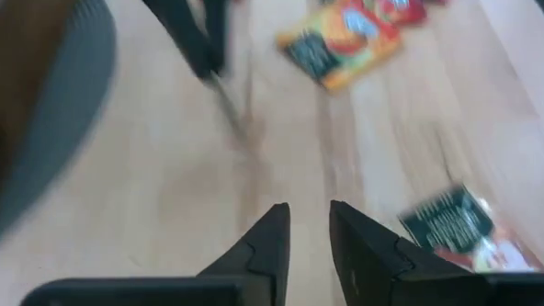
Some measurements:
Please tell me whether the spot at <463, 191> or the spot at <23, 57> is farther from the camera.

The spot at <23, 57>, I'd say.

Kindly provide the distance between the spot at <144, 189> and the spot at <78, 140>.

Roughly 6.2cm in a straight line.

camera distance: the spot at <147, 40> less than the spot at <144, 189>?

Nope

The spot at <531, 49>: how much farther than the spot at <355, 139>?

Depth difference is 2.8cm.

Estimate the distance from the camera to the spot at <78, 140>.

19.3cm from the camera.

